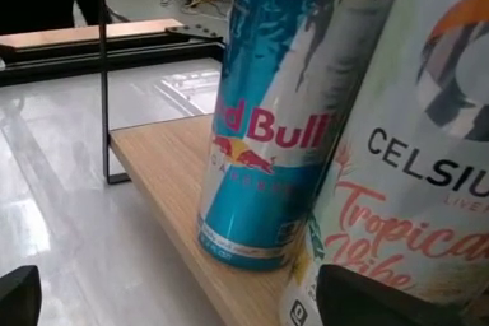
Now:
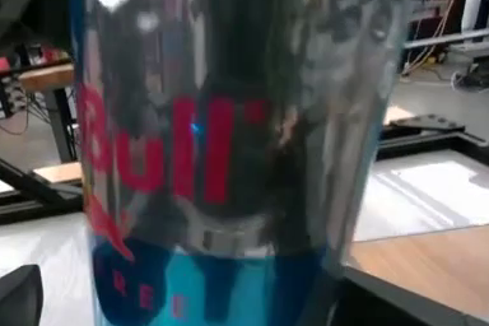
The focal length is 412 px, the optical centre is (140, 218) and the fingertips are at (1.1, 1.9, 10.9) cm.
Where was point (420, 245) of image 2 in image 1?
[171, 129]
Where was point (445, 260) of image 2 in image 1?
[189, 140]
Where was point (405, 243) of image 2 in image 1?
[160, 129]
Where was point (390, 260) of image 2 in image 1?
[147, 144]
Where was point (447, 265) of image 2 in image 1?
[191, 144]
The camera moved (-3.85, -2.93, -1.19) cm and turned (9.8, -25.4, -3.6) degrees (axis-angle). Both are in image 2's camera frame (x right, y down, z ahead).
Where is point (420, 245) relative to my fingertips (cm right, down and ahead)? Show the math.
In image 1: (171, 129)
Lens distortion: small
With the camera's turn undone = (171, 129) rotated by (-9.8, 25.4, 3.6) degrees = (376, 203)
Parallax in x = 376 − 420 = -44 px
Pixels from centre = 376 − 140 = 236 px
Depth = (focal length × move right − pixels from centre × move ahead) ÷ parallax = (412 × (-3.85) − 236 × (-1.19)) ÷ (-44) = (-1586.2 − (-280.84)) ÷ (-44) = -1305.36 ÷ (-44) = 29.7 cm
Right of the camera ≈ 20.5 cm
Down from the camera ≈ 1.9 cm
Offset = (right, down, depth) − fingertips = (20.5, 1.9, 29.7) − (1.1, 1.9, 10.9) = (19.4, 0.0, 18.8) cm
Would closing now pinch that exact spot? no
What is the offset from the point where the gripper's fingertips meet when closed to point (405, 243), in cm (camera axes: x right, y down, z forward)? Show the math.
In image 1: (160, 129)
Lens distortion: too large to triangulate
Estimated depth ≈ 29.3 cm
Right of the camera ≈ 19.1 cm
Down from the camera ≈ 1.8 cm
Offset = (right, down, depth) − fingertips = (19.1, 1.8, 29.3) − (1.1, 1.9, 10.9) = (18.0, -0.1, 18.4) cm
Would closing now pinch that exact spot? no
